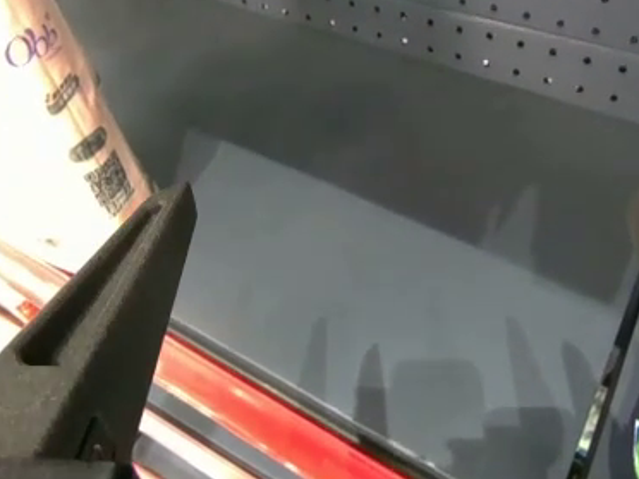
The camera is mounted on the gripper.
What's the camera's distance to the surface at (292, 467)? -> Maybe 0.311 m.
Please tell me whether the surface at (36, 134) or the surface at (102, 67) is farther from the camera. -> The surface at (102, 67) lies farther out.
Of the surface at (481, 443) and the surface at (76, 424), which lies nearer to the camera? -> The surface at (76, 424) is the nearer one.
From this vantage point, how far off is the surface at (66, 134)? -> Depth: 0.293 m.
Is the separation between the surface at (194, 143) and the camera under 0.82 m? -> Yes
